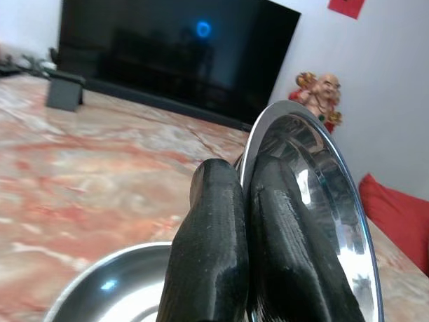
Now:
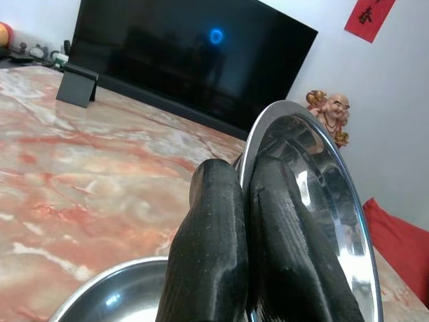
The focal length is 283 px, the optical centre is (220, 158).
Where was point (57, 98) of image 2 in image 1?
[45, 105]
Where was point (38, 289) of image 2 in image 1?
[40, 282]
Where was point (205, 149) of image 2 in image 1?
[197, 141]
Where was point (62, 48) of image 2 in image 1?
[47, 55]
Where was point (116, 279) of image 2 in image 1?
[112, 266]
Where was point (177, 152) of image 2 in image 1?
[169, 146]
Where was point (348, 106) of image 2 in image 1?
[338, 85]
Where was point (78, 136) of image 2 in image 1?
[69, 139]
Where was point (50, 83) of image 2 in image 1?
[37, 91]
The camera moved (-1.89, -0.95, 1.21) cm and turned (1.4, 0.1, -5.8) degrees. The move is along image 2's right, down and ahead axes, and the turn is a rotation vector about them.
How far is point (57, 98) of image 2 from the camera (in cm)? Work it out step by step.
In image 1: (45, 105)
Lens distortion: small
With the camera's turn undone = (45, 105) rotated by (-1.4, -0.1, 5.8) degrees = (51, 95)
Shift in x = 51 - 57 = -6 px, too small to triangulate
Depth by eye ≈ 60.8 cm
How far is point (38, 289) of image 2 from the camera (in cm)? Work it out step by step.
In image 1: (40, 282)
Lens distortion: small
With the camera's turn undone = (40, 282) rotated by (-1.4, -0.1, 5.8) degrees = (25, 271)
Shift in y = 271 - 289 = -18 px
Pixels from centre = 271 - 158 = 113 px
Depth = (focal length * move down - pixels from centre * move ahead) / shift = (283 * (-0.95) - 113 * 1.21) / (-18) = (-268.85 - 136.73) / (-18) = -405.58 / (-18) = 22.5 cm
